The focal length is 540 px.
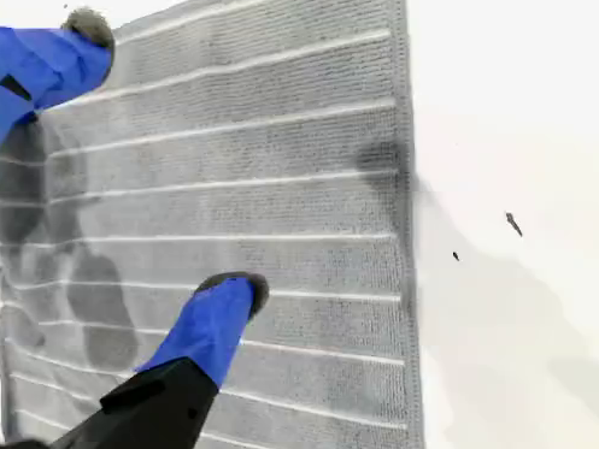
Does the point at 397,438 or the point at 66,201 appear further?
the point at 66,201

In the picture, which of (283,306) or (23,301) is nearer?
(283,306)

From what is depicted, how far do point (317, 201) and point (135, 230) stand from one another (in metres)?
0.112

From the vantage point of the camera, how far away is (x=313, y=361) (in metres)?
0.233

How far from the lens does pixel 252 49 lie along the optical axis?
0.756 feet

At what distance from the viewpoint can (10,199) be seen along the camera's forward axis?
1.117ft

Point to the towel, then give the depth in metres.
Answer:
(286,183), 0.227 metres

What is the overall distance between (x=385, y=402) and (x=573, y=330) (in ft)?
0.249

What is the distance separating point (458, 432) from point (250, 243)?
112 mm

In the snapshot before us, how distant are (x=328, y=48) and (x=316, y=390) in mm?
141

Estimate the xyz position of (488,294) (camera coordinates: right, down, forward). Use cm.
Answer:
(6.5, 2.4, 18.9)

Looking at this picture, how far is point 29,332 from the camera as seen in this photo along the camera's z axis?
1.175 feet

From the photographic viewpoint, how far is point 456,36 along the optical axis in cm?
18.6

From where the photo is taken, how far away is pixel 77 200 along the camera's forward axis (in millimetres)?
306

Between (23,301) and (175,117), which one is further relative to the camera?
(23,301)

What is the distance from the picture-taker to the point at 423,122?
19.5cm

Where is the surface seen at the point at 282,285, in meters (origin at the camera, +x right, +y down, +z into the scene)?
(-0.007, 0.027, 0.235)

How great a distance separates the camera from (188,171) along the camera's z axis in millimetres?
256
